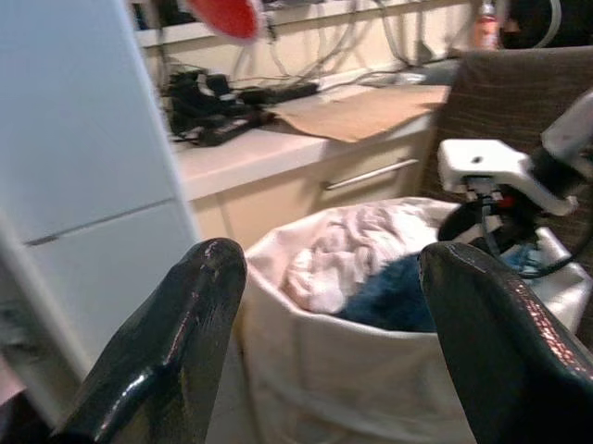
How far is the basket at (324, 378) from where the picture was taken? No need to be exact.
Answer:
From the lens, the basket at (324, 378) is about 36 centimeters away.
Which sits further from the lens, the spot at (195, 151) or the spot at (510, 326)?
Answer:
Given the spot at (510, 326) and the spot at (195, 151), the farther one from the lens is the spot at (195, 151).
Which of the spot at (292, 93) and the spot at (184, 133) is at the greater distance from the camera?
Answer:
Comparing the spot at (184, 133) and the spot at (292, 93), the more distant object is the spot at (292, 93).
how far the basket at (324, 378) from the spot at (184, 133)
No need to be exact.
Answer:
The basket at (324, 378) and the spot at (184, 133) are 62 centimeters apart.
